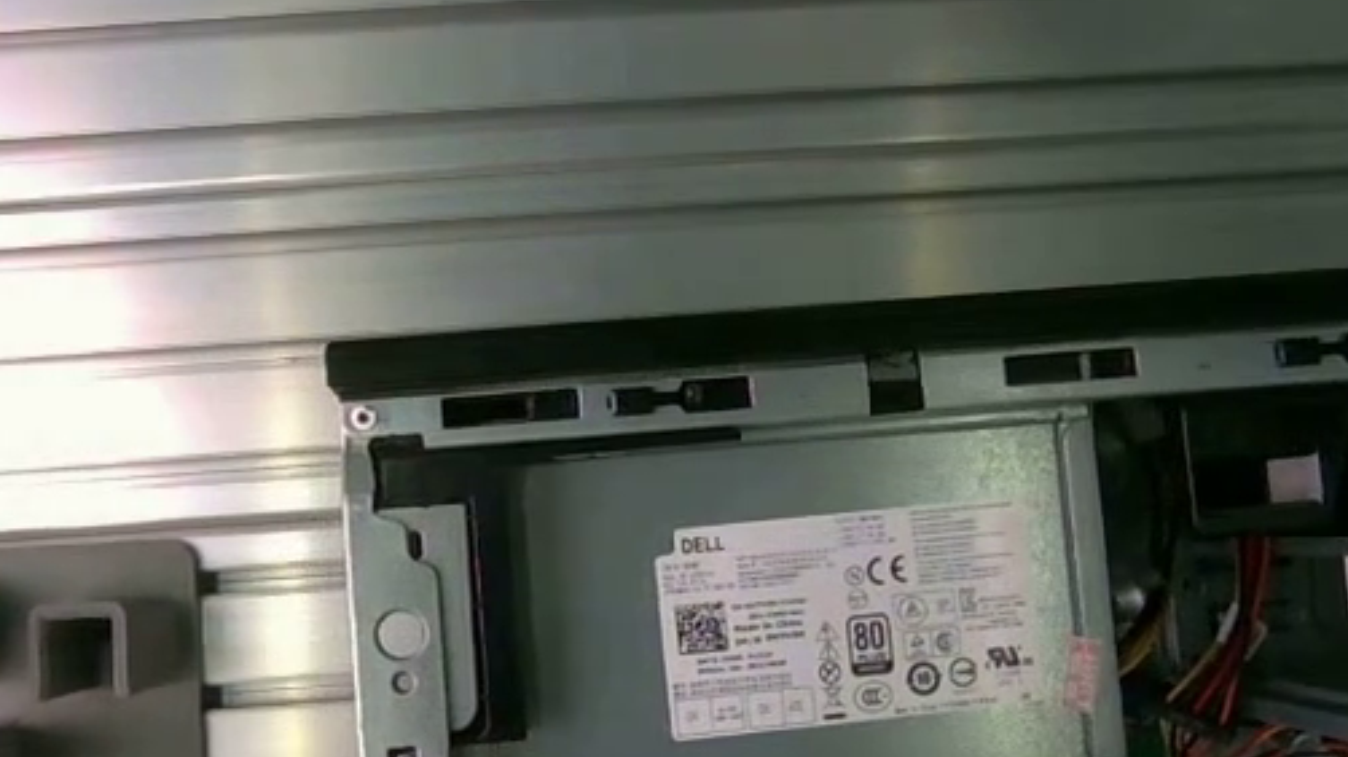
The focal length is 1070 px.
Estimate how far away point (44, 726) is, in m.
0.36
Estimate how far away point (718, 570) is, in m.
0.21
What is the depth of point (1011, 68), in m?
0.39
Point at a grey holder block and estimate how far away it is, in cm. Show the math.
Position in the image: (119, 648)
Edge pixels: (30, 652), (181, 646)
Span in the image = sqrt((181 - 30)**2 + (652 - 646)**2) = 151 px
Actual span ~ 5.0 cm
Distance = focal length * actual span / span in the image = 1070 * 5.0 / 151 = 35.4 cm
